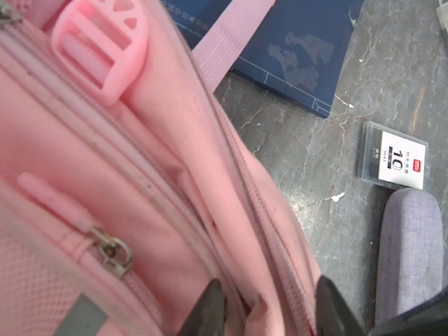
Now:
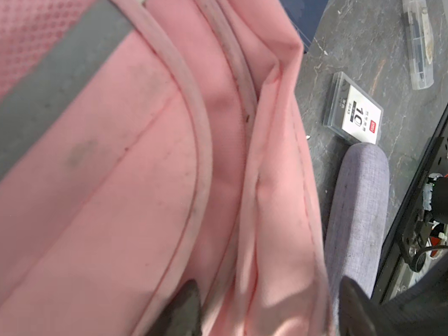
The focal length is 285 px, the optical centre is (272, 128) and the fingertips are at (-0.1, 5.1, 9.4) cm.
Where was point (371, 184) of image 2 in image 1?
[417, 235]
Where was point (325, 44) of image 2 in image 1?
[349, 97]
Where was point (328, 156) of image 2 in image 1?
[369, 207]
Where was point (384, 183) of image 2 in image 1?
[434, 230]
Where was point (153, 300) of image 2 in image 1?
out of view
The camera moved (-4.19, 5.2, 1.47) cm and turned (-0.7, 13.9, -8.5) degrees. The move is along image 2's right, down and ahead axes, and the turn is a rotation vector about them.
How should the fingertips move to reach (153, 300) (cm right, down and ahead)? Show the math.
In image 1: out of view, so can't triangulate
Depth ~ 8.6 cm
Right of the camera ~ -3.6 cm
Down from the camera ~ 4.8 cm
Offset = (right, down, depth) - fingertips = (-3.6, 4.8, 8.6) - (-0.1, 5.1, 9.4) = (-3.5, -0.3, -0.8) cm
Would the fingertips close on that exact spot? maybe
